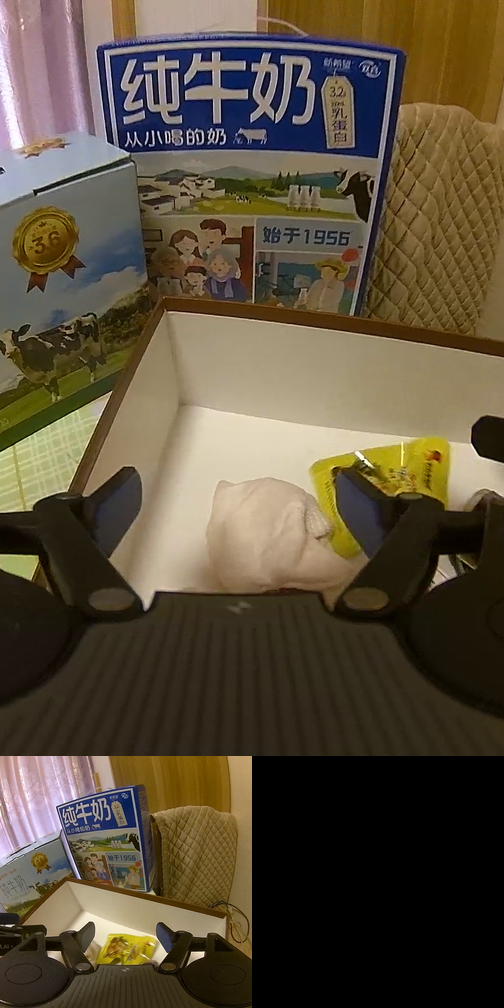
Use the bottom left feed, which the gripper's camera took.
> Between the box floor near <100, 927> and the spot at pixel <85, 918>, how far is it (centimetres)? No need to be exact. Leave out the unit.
6
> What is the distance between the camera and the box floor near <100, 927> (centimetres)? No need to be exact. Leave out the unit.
34
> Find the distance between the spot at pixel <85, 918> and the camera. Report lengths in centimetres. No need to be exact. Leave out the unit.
37
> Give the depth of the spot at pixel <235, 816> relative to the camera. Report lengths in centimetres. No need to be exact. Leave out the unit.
46
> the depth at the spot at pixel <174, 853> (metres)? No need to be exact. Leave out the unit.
0.47
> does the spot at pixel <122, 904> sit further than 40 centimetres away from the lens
no
